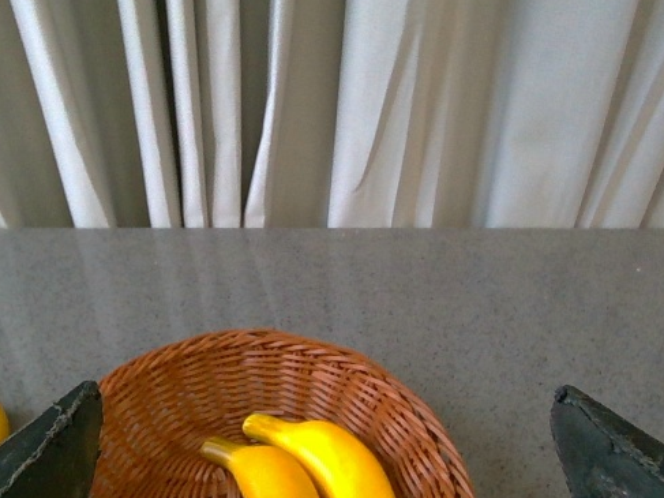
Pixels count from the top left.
Q: left shift needed to align gripper with the basket located at x=161, y=394? Yes or no?
A: Yes.
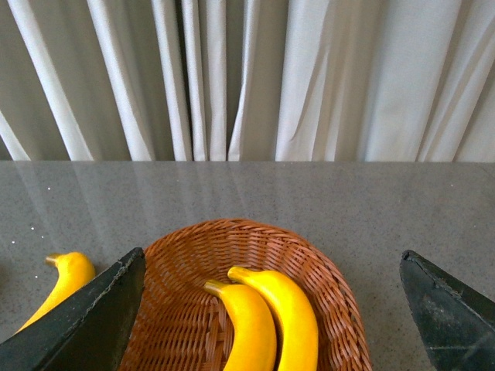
Q: left shift needed to align gripper with the banana located at x=66, y=278? Yes or no?
A: Yes.
